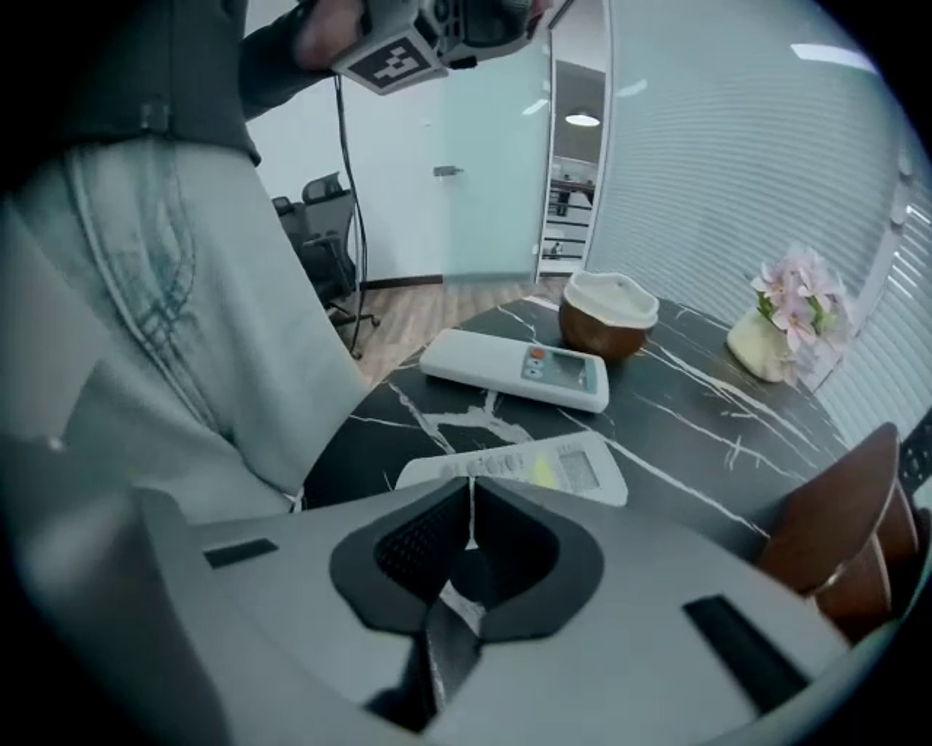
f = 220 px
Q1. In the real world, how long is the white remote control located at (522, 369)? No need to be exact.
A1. 16cm

